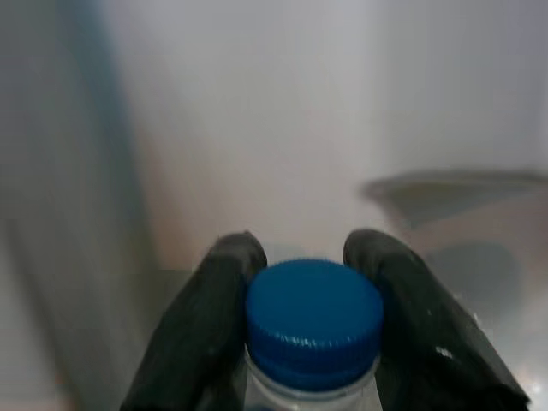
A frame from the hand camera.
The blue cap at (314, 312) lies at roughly 6.6 centimetres from the camera.
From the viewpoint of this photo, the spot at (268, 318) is 6.5 centimetres away.
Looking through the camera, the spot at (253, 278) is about 7.5 centimetres away.
